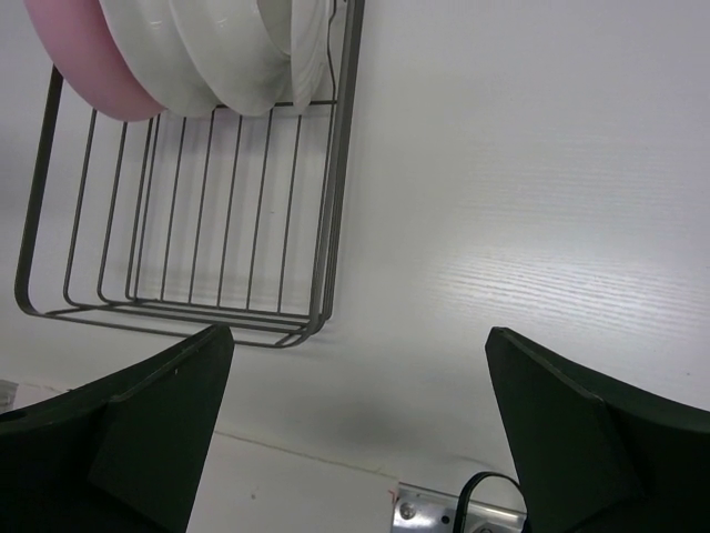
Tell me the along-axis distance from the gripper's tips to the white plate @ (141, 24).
23.5 centimeters from the fingertips.
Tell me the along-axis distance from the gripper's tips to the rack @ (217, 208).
24.4 centimeters from the fingertips.
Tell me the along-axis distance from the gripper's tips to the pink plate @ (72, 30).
22.8 centimeters from the fingertips.
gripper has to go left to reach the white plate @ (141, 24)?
Yes.
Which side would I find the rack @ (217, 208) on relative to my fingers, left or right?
It's left for the rack @ (217, 208).
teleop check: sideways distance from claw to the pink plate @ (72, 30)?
18.7 centimeters to the left.
